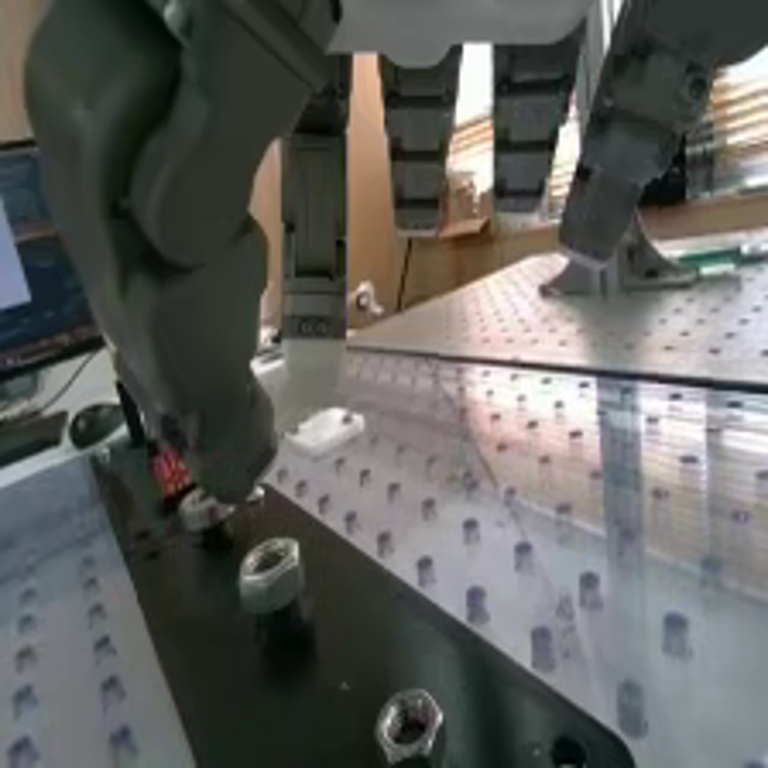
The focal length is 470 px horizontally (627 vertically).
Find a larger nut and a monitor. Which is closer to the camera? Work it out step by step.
Larger nut: pixel (413, 725), depth ~ 9.7 cm
Monitor: pixel (46, 317), depth ~ 89.5 cm
Comparison: 9.7 < 89.5
Answer: larger nut
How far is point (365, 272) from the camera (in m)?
3.20
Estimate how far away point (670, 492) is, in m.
0.17
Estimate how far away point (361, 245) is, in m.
3.18
